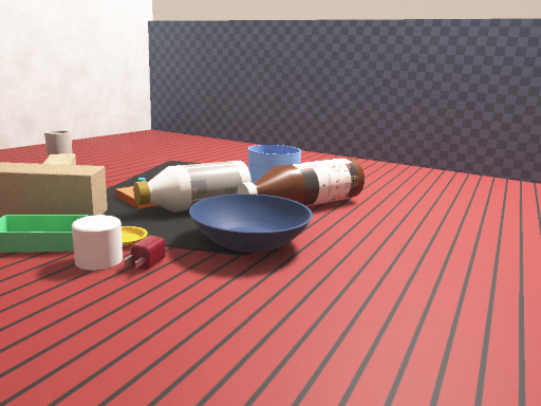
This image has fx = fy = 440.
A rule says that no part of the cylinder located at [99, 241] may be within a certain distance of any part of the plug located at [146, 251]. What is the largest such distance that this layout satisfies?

Around 14 mm.

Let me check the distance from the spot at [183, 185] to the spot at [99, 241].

Around 172 mm.

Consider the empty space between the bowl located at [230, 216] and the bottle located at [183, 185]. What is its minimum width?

Around 41 mm.

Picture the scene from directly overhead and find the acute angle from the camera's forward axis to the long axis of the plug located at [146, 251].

Around 17 deg.

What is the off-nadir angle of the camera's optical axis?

Around 73 deg.

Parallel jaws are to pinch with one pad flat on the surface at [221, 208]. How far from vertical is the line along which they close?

Around 54 deg.

